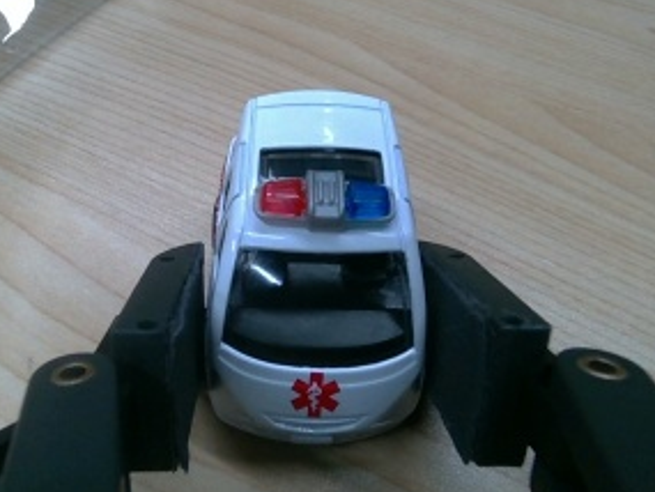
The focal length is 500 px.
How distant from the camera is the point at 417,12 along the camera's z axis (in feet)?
0.58

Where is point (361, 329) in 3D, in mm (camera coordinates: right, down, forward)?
(5, 13, 80)

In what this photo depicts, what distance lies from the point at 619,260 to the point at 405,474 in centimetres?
7.6

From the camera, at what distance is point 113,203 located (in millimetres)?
124

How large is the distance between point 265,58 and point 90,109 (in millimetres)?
57

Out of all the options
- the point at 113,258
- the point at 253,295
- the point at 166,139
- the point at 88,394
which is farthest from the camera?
the point at 166,139

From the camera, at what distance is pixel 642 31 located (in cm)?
18.2

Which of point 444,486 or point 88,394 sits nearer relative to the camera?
point 88,394

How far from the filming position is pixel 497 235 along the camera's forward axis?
5.16 inches

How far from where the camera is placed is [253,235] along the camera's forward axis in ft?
0.26

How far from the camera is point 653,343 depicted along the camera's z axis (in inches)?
4.72

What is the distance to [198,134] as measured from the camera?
0.458 ft

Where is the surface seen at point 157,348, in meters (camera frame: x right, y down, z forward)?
(-0.024, 0.014, 0.066)

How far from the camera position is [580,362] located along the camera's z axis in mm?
71

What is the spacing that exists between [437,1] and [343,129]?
121 mm

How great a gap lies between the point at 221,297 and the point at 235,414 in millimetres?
20

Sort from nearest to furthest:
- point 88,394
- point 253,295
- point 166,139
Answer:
1. point 88,394
2. point 253,295
3. point 166,139

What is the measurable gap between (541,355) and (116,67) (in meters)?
0.14

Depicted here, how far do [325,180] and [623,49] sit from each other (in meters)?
0.15

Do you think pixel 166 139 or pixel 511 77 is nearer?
pixel 166 139

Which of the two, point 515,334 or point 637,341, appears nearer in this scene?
point 515,334

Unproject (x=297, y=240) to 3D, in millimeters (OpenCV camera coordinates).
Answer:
(-5, -1, 80)

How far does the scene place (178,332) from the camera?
70 millimetres
